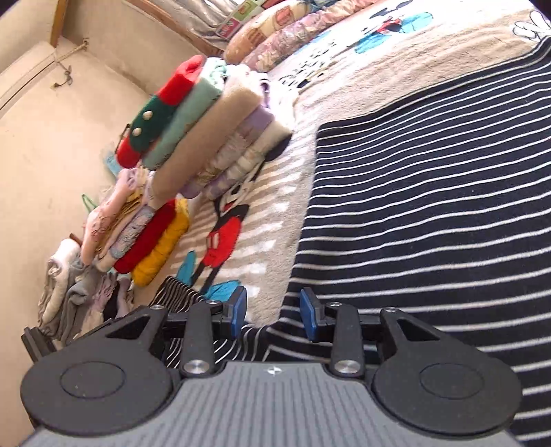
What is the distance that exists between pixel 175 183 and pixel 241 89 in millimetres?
187

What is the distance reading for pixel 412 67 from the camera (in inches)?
8.70

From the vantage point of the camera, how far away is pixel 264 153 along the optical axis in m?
0.39

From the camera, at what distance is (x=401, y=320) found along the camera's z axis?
79 millimetres

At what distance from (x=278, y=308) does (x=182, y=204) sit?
43.9 cm

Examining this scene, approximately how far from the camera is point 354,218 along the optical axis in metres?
0.17

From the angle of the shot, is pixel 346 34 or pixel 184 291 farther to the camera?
pixel 346 34

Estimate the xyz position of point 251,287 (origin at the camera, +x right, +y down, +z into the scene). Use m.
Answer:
(-0.019, 0.050, 0.226)

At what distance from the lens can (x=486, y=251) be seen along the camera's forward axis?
9.1cm

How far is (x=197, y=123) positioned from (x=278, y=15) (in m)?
1.00

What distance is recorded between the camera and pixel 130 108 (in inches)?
69.37

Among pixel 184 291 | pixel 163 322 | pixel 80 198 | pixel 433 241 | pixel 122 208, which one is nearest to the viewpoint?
pixel 163 322

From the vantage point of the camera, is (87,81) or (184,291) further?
(87,81)

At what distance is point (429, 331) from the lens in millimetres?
68

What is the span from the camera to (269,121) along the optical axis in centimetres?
35.1

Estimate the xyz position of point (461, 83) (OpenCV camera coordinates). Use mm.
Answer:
(163, -128, 147)

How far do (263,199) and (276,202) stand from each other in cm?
2.9

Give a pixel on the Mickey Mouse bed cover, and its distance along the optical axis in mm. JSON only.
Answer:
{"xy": [275, 154], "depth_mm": 356}
